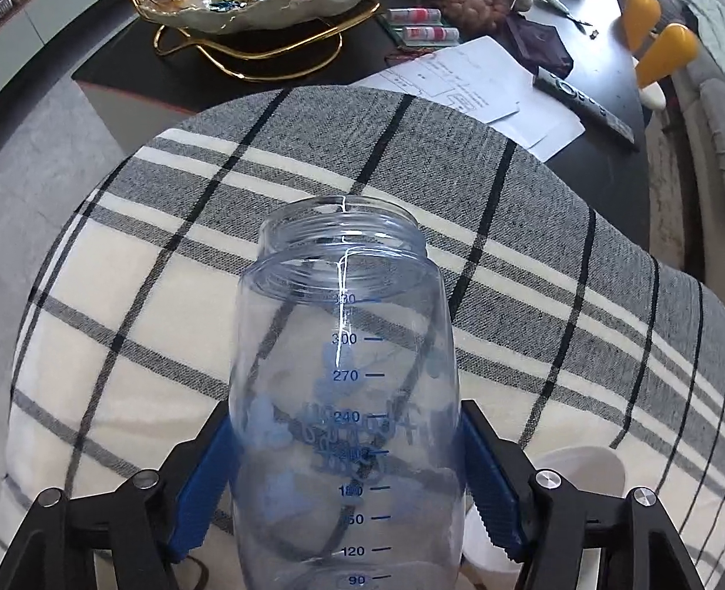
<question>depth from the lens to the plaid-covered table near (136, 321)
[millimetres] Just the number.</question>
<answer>136</answer>
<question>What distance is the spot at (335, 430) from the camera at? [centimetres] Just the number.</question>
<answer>8</answer>
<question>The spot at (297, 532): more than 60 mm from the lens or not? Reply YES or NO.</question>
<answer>YES</answer>
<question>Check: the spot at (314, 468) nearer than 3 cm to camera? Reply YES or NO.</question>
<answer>NO</answer>
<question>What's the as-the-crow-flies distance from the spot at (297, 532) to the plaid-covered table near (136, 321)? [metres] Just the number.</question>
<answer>0.11</answer>
